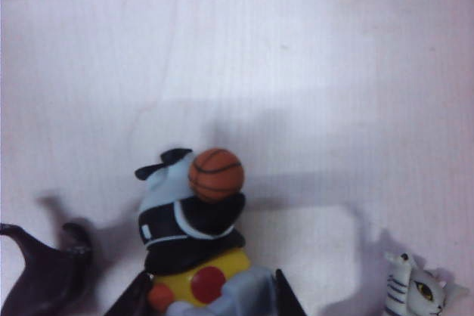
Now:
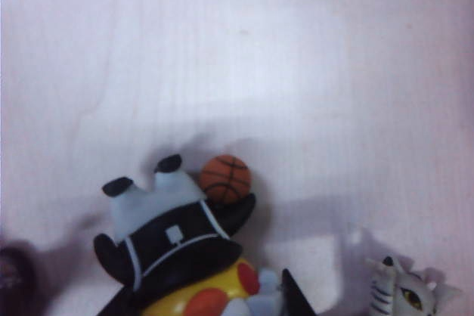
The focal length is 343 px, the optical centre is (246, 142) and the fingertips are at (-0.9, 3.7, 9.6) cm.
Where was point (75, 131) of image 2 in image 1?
[135, 121]
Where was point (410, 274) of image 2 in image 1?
[423, 271]
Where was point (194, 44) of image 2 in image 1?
[241, 49]
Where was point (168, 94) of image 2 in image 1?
[216, 90]
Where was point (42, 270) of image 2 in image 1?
[98, 245]
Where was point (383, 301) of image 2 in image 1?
[399, 291]
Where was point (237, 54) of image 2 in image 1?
[277, 60]
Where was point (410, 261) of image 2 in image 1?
[423, 261]
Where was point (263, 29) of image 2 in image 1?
[301, 42]
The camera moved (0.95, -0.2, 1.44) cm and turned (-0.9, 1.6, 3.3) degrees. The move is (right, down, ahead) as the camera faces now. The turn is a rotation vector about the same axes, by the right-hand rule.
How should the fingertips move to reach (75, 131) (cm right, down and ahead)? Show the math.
Match in image 1: (135, 121)
Lens distortion: small
With the camera's turn undone = (135, 121) rotated by (0.9, -1.6, -3.3) degrees = (123, 122)
Parallax in x = 123 − 75 = 48 px
Pixels from centre = 123 − 246 = -123 px
Depth = (focal length × move right − pixels from centre × move ahead) ÷ parallax = (343 × 0.95 − (-123) × 1.44) ÷ 48 = (325.85 − (-177.12)) ÷ 48 = 502.97 ÷ 48 = 10.5 cm
Right of the camera = (x − centre x) × depth ÷ focal length = (75 − 246) × 10.5 ÷ 343 = -5.2 cm
Down from the camera = (y − centre y) × depth ÷ focal length = (131 − 142) × 10.5 ÷ 343 = -0.3 cm
From the fingertips = (right, down, depth) − fingertips = (-5.2, -0.3, 10.5) − (-0.9, 3.7, 9.6) = (-4.3, -4.0, 0.9) cm
Would closing now pinch that exact spot? no
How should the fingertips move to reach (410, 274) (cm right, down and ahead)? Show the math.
Match in image 1: (423, 271)
Lens distortion: small
With the camera's turn undone = (423, 271) rotated by (0.9, -1.6, -3.3) degrees = (417, 253)
Parallax in y = 253 − 274 = -21 px
Pixels from centre = 253 − 142 = 111 px
Depth = (focal length × move down − pixels from centre × move ahead) ÷ parallax = (343 × (-0.2) − 111 × 1.44) ÷ (-21) = (-68.6 − 159.84) ÷ (-21) = -228.44 ÷ (-21) = 10.9 cm
Right of the camera = (x − centre x) × depth ÷ focal length = (410 − 246) × 10.9 ÷ 343 = 5.2 cm
Down from the camera = (y − centre y) × depth ÷ focal length = (274 − 142) × 10.9 ÷ 343 = 4.2 cm
From the fingertips = (right, down, depth) − fingertips = (5.2, 4.2, 10.9) − (-0.9, 3.7, 9.6) = (6.1, 0.5, 1.3) cm
Would closing now pinch that exact spot? no
